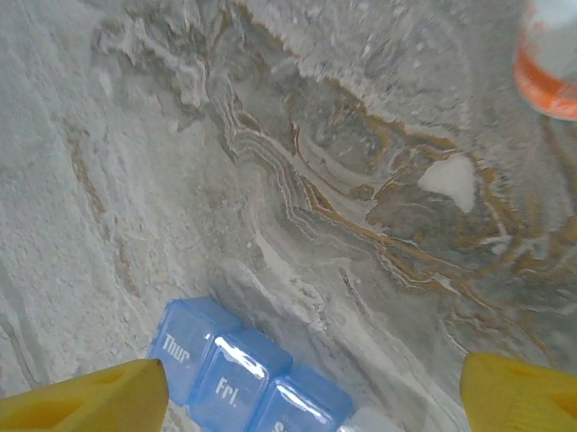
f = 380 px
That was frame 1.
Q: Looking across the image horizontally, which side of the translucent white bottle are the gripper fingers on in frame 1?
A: Left
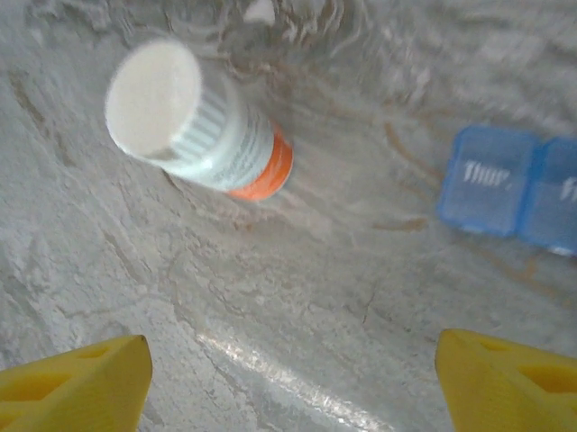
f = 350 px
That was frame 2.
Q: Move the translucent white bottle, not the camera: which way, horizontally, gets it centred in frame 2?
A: Right
